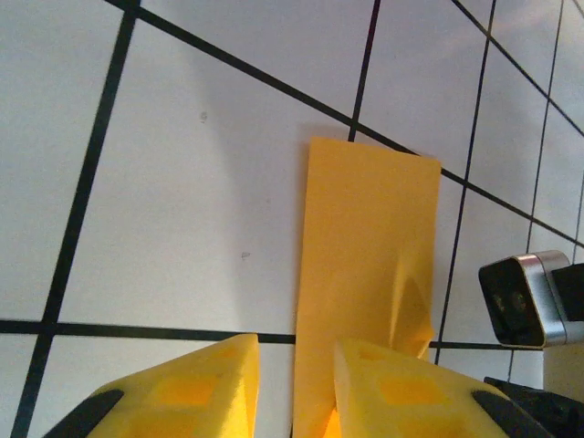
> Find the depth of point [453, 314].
approx. 8.7 inches
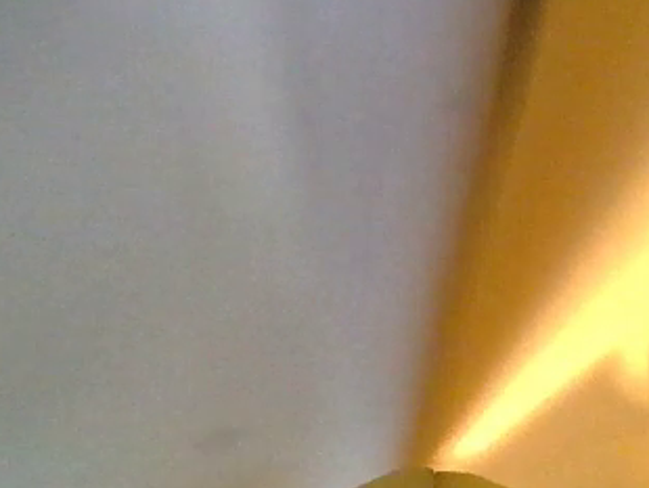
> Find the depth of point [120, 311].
approx. 3.3 inches
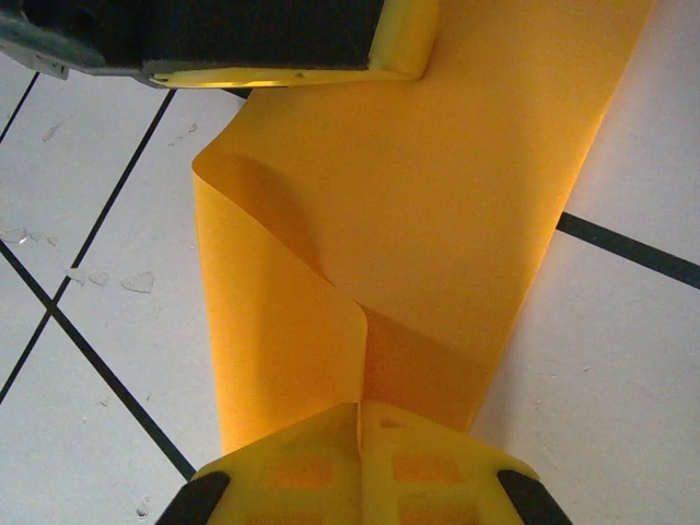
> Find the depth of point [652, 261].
approx. 3.1 inches
